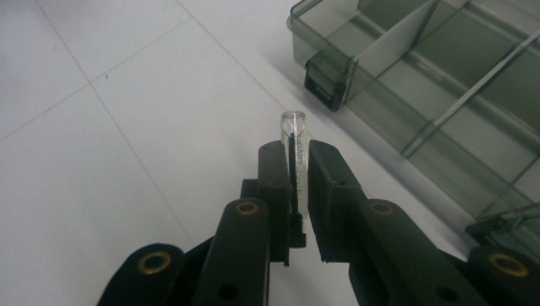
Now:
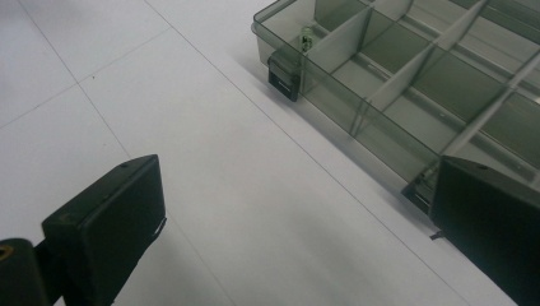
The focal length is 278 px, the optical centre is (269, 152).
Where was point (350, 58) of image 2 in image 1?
[401, 57]
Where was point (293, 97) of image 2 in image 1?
[334, 107]
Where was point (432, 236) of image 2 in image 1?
hidden
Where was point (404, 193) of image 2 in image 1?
[470, 232]
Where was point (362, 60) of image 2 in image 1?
[414, 59]
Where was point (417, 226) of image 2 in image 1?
hidden
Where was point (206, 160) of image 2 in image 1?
[233, 178]
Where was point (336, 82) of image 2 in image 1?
[394, 97]
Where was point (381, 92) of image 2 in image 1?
[451, 111]
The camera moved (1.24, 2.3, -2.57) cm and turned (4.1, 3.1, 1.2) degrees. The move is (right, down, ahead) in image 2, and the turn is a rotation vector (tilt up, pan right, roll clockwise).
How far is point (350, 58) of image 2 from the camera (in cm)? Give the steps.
Match in image 1: (401, 57)
Lens distortion: small
Corrected for the turn = (401, 57) rotated by (-4.1, -3.1, -1.2) degrees = (379, 78)
Parallax in x = 379 - 350 = 29 px
Pixels from centre = 379 - 269 = 110 px
Depth = (focal length * move right - pixels from centre * move ahead) / parallax = (278 * 1.24 - 110 * (-2.57)) / 29 = (344.72 - (-282.7)) / 29 = 627.42 / 29 = 21.6 cm
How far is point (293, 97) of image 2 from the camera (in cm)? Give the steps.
Match in image 1: (334, 107)
Lens distortion: small
Corrected for the turn = (334, 107) rotated by (-4.1, -3.1, -1.2) degrees = (317, 126)
Parallax in y = 126 - 97 = 29 px
Pixels from centre = 126 - 152 = -26 px
Depth = (focal length * move down - pixels from centre * move ahead) / parallax = (278 * 2.3 - (-26) * (-2.57)) / 29 = (639.4 - 66.82) / 29 = 572.58 / 29 = 19.7 cm
